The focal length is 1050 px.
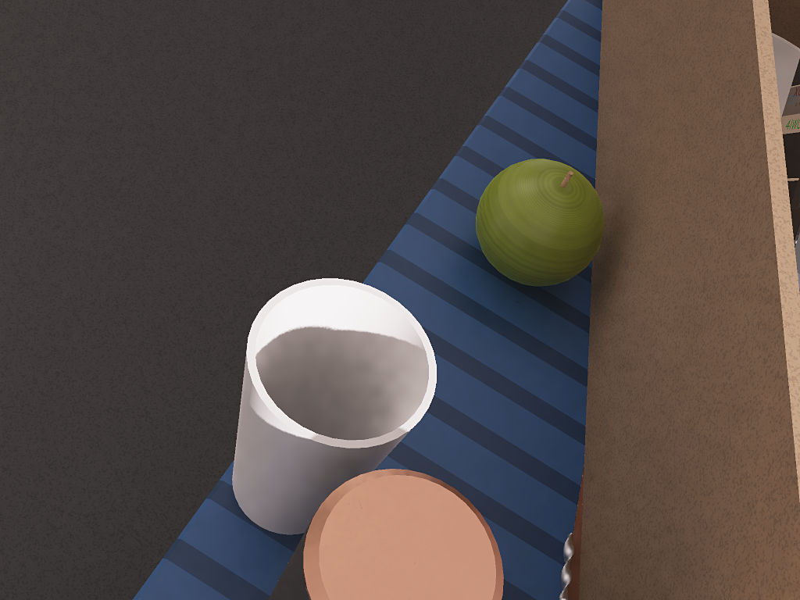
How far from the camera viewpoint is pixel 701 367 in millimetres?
416

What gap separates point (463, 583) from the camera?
33.1 cm

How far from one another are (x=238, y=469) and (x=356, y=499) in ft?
0.355

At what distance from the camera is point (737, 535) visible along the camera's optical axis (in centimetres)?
35.4

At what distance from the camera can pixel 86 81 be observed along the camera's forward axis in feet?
5.612

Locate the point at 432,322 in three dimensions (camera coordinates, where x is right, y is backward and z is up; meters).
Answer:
(0.017, -0.536, -0.011)

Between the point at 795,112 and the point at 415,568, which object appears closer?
the point at 415,568

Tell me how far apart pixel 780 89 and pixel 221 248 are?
104.5cm

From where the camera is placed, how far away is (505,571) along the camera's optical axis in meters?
0.471

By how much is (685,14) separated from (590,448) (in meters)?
0.232

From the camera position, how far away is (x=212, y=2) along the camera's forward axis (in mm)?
1891

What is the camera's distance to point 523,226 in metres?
0.521

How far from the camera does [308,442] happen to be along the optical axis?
14.20 inches

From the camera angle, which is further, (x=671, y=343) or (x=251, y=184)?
(x=251, y=184)

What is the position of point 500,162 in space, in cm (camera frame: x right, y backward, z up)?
(5.8, -61.2, 8.0)

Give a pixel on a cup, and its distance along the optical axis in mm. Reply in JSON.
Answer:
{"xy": [330, 388], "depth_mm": 446}

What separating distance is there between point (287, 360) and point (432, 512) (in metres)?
0.111

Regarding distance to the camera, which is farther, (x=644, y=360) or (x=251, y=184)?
(x=251, y=184)
